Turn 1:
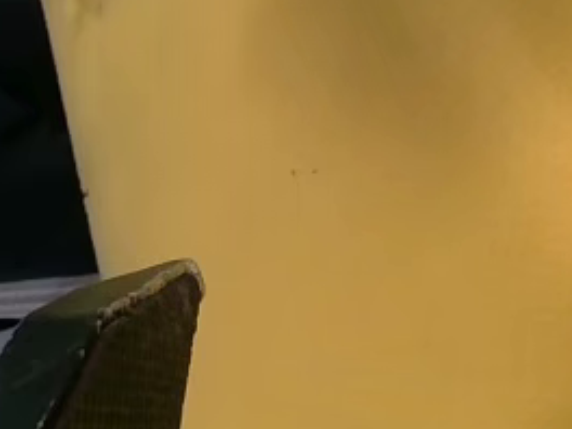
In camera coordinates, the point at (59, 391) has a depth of 6.9 centimeters.
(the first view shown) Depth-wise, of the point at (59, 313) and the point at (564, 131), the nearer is the point at (59, 313).
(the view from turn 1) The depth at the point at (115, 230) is 24.8 centimeters.
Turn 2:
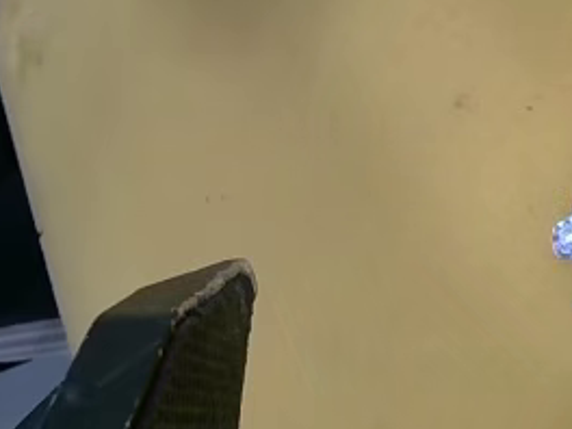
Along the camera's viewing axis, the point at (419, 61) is 13.7 centimeters out.
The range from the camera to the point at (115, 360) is 7.4 centimeters.
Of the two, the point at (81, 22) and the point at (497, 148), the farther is the point at (81, 22).
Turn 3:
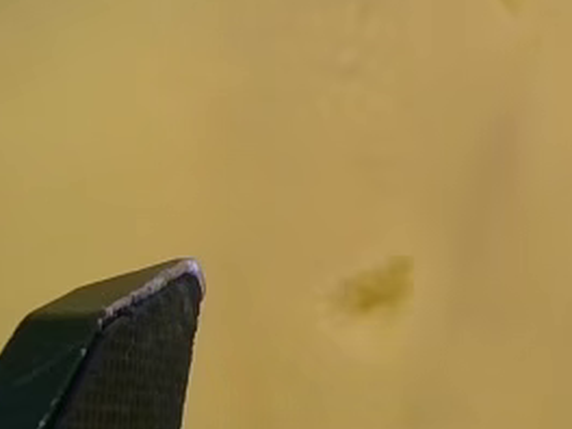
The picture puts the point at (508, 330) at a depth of 16.7 centimeters.
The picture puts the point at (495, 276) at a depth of 17.3 centimeters.
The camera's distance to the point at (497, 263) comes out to 17.4 centimeters.
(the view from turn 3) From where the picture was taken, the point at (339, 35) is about 19.6 centimeters away.
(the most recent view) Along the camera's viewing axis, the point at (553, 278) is 17.1 centimeters out.
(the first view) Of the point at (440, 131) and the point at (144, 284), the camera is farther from the point at (440, 131).
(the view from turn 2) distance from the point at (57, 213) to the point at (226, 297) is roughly 17.9 centimeters
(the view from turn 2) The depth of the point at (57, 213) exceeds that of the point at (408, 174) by 12.9 centimeters.
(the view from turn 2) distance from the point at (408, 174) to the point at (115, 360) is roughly 7.5 centimeters
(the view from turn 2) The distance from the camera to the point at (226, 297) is 9.9 centimeters.
